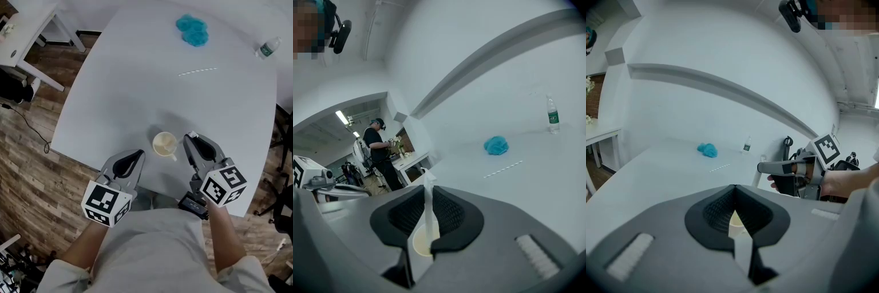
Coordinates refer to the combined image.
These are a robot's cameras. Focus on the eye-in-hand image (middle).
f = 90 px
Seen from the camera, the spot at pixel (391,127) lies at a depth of 9 ft.
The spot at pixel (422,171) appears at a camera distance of 7 ft.
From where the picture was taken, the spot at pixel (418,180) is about 2 ft away.
